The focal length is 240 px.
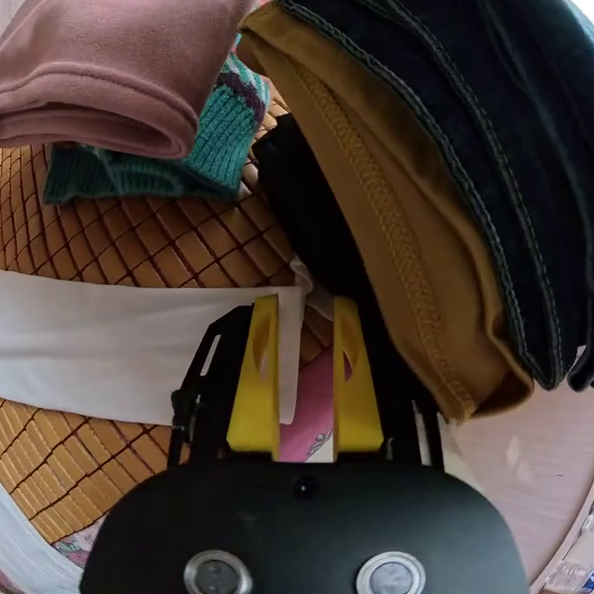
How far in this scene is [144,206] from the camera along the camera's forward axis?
18.6 centimetres

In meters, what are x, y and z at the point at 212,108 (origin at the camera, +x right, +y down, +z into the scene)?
(-0.068, -0.149, 0.151)

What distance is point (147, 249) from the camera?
18.1cm

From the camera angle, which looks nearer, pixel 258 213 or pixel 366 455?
pixel 366 455

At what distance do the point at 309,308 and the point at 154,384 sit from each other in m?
0.14

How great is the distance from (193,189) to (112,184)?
84 mm

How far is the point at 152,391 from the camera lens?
0.17 m

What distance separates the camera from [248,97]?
0.16 m

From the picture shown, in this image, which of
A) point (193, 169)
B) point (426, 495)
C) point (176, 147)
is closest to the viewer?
point (426, 495)

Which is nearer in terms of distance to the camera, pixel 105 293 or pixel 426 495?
pixel 426 495

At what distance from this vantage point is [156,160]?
0.498 ft

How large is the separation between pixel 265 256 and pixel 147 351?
0.410 feet

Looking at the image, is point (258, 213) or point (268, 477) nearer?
point (268, 477)

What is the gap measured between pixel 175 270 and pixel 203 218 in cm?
5.1

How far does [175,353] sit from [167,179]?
0.14 metres

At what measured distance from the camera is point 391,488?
4.1 cm

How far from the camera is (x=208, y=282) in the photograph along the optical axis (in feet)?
0.61

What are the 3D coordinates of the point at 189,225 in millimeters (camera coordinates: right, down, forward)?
(-93, -61, 191)

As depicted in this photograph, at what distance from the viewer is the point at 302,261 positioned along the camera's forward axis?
0.18 metres

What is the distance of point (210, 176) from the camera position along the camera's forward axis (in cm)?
16.8

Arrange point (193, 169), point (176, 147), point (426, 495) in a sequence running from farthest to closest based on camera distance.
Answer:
point (193, 169) > point (176, 147) > point (426, 495)

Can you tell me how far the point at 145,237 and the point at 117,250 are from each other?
0.093ft

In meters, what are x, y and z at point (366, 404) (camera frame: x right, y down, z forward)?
(0.021, 0.033, 0.067)
